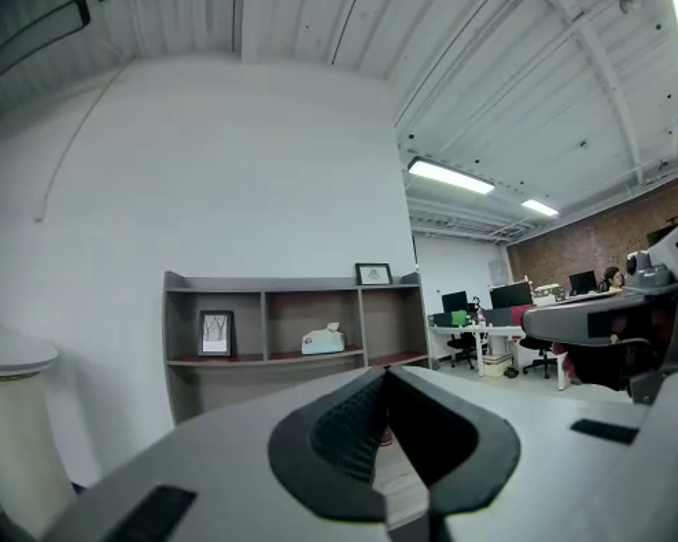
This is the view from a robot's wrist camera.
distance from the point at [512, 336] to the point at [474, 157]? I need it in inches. roughly 105.3 in
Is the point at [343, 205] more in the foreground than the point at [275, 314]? No
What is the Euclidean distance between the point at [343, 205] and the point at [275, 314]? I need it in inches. Around 21.1 in, point to point.
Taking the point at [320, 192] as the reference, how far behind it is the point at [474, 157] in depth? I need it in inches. By about 42.7 in.
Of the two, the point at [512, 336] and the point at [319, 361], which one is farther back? That would be the point at [512, 336].
